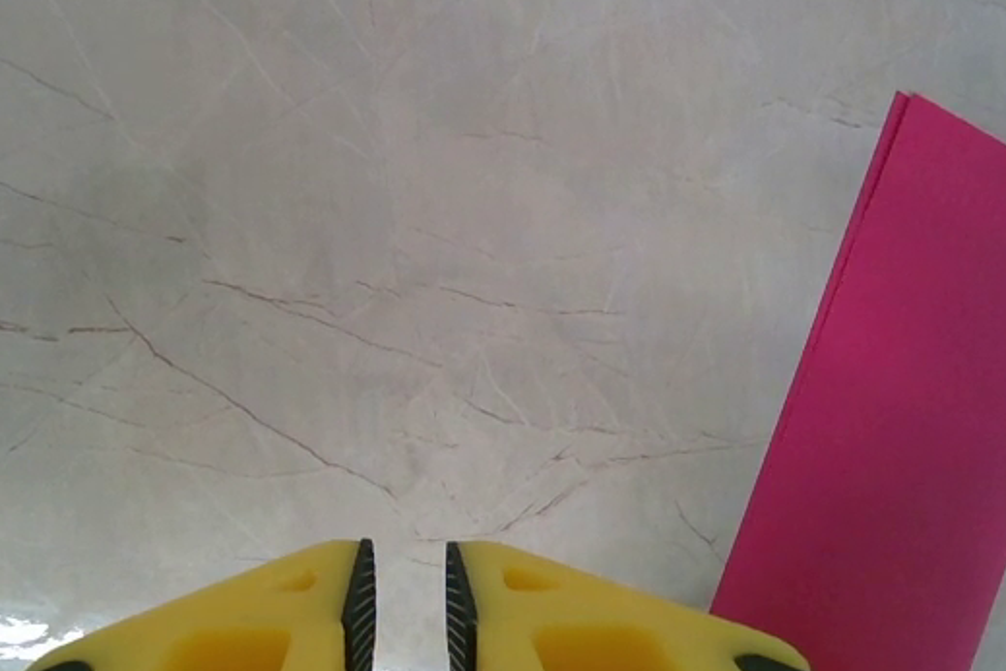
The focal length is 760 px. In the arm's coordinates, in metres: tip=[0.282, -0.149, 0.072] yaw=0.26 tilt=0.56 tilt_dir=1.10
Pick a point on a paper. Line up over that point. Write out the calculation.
Paper: pixel (898, 445)
Going straight down, the gripper lands at: (294, 465)
Offset right in the image ≈ 0.162 m
Offset up in the image ≈ -0.012 m, after correcting for the viewing angle (in raw pixels, the point is above the landing spot)
Image right, in the arm's axes = (cos(yaw), sin(yaw)) = (cos(0.26), sin(0.26)) = (0.966, 0.257)
Image up, in the arm's axes = (-sin(yaw), cos(yaw)) = (-0.257, 0.966)
Move = offset right * image right + offset up * image up = 0.162 * (0.966, 0.257) + (-0.012) * (-0.257, 0.966) = (0.160, 0.030) m
New position = tip + move = (0.282, -0.149) + (0.160, 0.030) = (0.442, -0.119) m
Distance to move = sqrt(0.160^2 + 0.030^2) = 0.163 m
Already lined up (within 0.02 m)? 0.163 >= 0.02, so no
